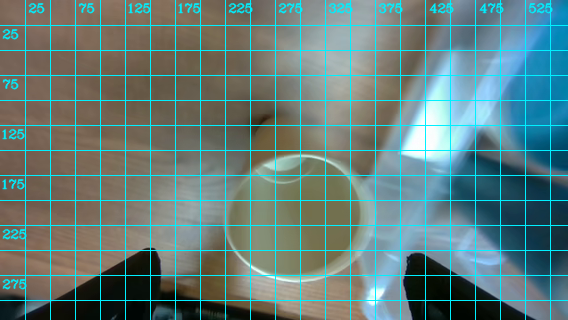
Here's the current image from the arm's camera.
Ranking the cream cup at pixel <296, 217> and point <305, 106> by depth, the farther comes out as point <305, 106>.
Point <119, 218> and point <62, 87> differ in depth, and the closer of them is point <62, 87>.
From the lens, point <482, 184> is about 0.318 meters away.
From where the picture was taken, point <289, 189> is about 0.330 meters away.
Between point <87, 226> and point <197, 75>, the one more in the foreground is point <197, 75>.
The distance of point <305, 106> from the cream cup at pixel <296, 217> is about 0.129 meters.
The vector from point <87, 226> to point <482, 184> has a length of 0.471 meters.
